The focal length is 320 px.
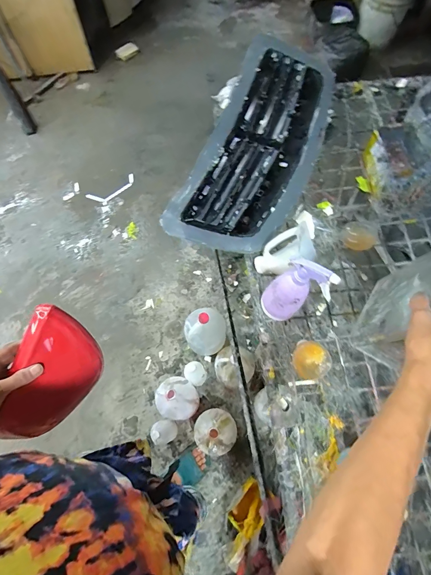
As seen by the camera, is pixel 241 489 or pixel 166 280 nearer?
pixel 241 489

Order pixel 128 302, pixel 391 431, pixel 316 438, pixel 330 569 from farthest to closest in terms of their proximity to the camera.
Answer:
pixel 128 302 → pixel 316 438 → pixel 391 431 → pixel 330 569

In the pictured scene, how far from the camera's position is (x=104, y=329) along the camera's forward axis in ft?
4.768

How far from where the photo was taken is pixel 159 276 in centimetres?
156.1

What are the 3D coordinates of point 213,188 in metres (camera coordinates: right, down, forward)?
(-0.005, -0.246, 0.799)

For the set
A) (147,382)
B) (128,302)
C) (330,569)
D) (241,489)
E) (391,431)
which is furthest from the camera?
(128,302)

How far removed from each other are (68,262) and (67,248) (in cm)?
7.0

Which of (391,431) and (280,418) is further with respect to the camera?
(280,418)

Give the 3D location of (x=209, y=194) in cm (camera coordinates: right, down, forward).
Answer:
(-1.5, -22.9, 79.3)

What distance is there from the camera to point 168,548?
1.090ft

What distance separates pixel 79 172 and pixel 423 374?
6.222 ft

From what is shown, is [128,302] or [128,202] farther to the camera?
[128,202]

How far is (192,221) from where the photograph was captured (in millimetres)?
777

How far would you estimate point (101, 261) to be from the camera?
1.583 meters

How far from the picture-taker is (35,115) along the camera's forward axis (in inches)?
74.71

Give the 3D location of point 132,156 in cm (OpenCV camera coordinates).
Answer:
(-47.7, -75.7, 184.8)

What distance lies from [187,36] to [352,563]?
9.372 feet

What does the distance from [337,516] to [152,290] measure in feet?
4.320

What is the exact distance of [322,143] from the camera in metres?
0.851

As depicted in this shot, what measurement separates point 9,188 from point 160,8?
163.6 cm

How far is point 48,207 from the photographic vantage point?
5.622 ft

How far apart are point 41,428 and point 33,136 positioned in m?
1.926

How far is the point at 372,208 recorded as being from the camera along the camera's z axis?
803 millimetres
